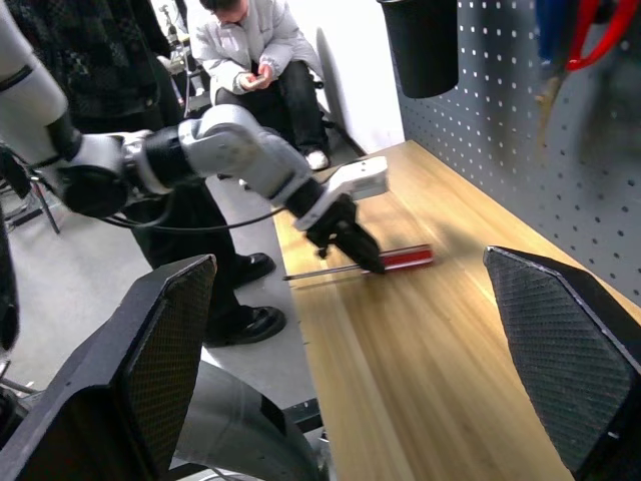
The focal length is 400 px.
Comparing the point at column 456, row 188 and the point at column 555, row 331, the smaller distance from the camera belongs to the point at column 555, row 331.
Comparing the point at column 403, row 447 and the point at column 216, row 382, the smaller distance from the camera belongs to the point at column 403, row 447.
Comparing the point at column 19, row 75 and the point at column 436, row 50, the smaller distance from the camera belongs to the point at column 19, row 75.
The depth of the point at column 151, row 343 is 7 centimeters.
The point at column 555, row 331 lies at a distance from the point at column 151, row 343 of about 7 centimeters.
